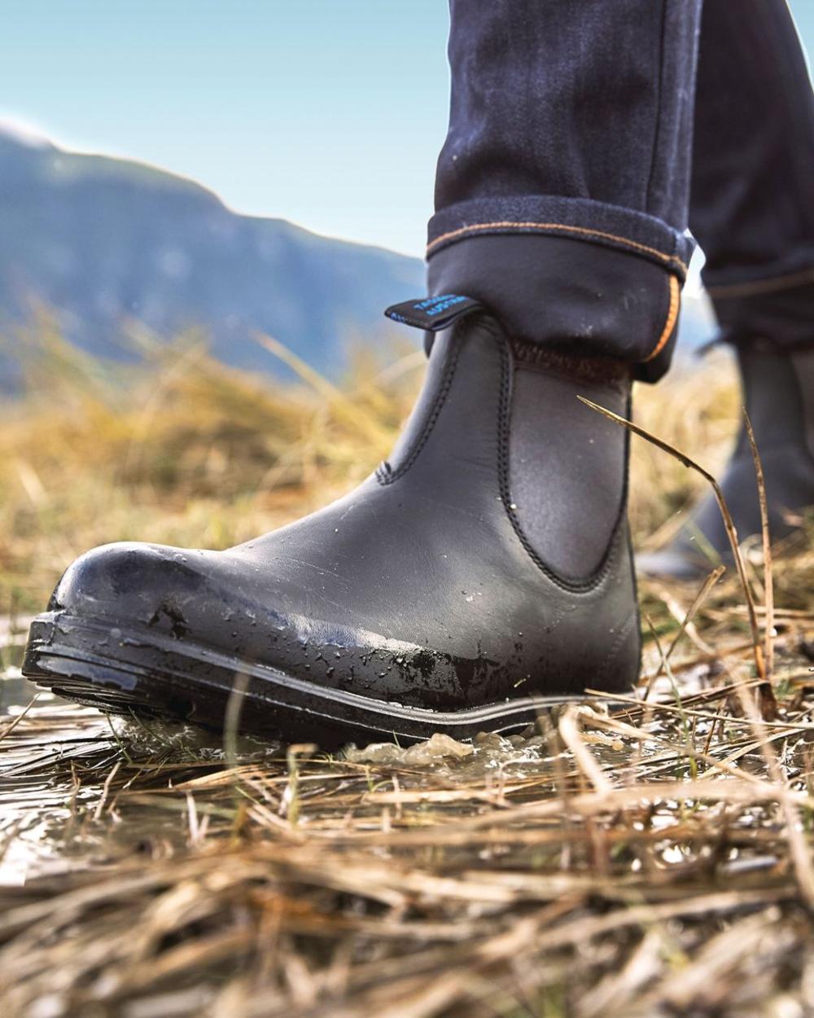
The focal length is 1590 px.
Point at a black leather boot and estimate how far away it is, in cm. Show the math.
Location: (390, 577)
Endpoints: (39, 683), (623, 484)
Span in pixels = √((623 − 39)² + (683 − 484)²) = 617 px
True span ≈ 30.3 cm
Distance from the camera = focal length × true span / span in pixels = 1590 × 30.3 / 617 = 78.1 cm
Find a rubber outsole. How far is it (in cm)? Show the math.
Location: (259, 688)
Endpoints: (27, 655), (576, 700)
Span in pixels = √((576 − 27)² + (700 − 655)²) = 551 px
True span ≈ 24.7 cm
Distance from the camera = focal length × true span / span in pixels = 1590 × 24.7 / 551 = 71.3 cm
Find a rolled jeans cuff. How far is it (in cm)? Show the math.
Location: (562, 225)
Endpoints: (435, 215), (691, 239)
Span in pixels = √((691 − 435)² + (239 − 215)²) = 257 px
True span ≈ 13.1 cm
Distance from the camera = focal length × true span / span in pixels = 1590 × 13.1 / 257 = 81.0 cm
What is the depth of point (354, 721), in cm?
73.5
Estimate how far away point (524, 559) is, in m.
0.81
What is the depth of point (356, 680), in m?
0.74
